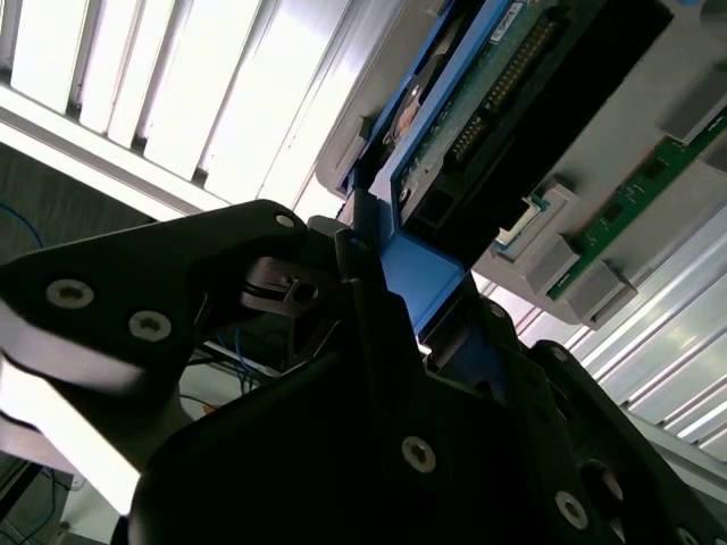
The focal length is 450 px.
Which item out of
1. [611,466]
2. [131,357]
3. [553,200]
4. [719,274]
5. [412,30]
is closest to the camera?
[131,357]

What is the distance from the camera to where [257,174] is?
0.902 ft

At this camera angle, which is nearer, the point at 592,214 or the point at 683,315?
the point at 592,214

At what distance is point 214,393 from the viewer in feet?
4.51

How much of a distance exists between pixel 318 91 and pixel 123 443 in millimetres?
223

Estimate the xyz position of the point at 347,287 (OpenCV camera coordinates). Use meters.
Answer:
(-0.003, 0.004, 0.094)

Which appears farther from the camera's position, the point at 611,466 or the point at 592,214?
the point at 592,214

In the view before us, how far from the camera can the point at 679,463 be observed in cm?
38.2

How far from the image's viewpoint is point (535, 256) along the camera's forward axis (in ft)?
0.91

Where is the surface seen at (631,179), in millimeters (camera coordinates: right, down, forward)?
(151, -51, 251)

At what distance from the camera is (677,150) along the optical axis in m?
0.23

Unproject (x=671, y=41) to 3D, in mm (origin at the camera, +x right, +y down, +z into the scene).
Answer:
(151, -112, 217)

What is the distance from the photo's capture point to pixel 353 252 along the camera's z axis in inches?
4.31

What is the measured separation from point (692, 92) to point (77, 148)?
34.8 cm

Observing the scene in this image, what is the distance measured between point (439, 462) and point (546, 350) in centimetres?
6.6

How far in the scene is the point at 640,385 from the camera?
33.9cm

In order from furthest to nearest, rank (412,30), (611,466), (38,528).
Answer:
(38,528) → (412,30) → (611,466)

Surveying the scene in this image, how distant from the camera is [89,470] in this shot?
0.215 ft

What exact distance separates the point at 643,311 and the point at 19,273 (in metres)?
0.34

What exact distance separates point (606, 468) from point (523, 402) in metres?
0.03

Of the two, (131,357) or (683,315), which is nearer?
(131,357)

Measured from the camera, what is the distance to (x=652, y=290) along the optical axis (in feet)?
0.98

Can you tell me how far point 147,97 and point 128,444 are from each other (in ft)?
0.81
